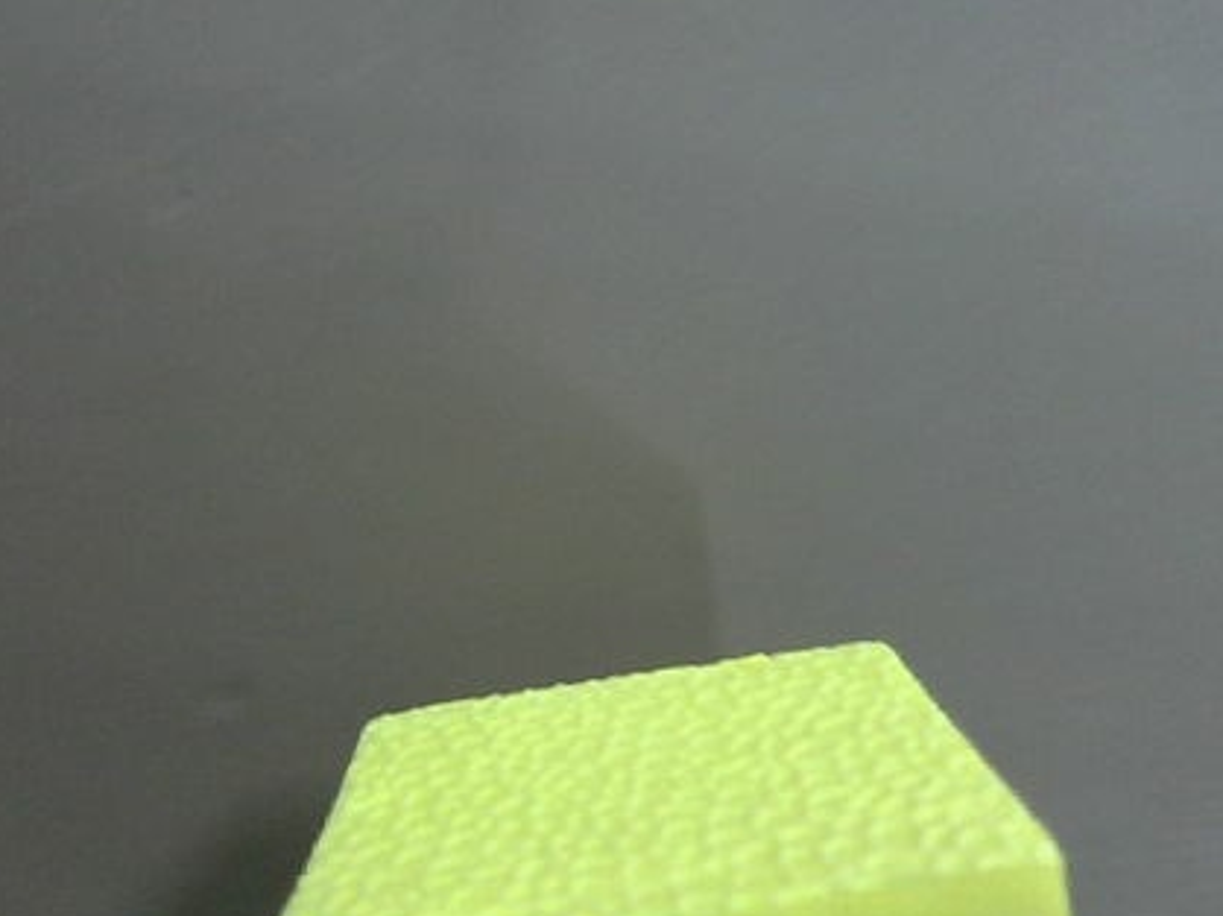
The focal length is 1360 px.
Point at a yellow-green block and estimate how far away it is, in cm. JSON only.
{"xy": [744, 876], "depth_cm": 9.9}
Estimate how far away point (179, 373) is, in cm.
18.7
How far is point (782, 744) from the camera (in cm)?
12.0
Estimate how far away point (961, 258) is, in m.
0.197
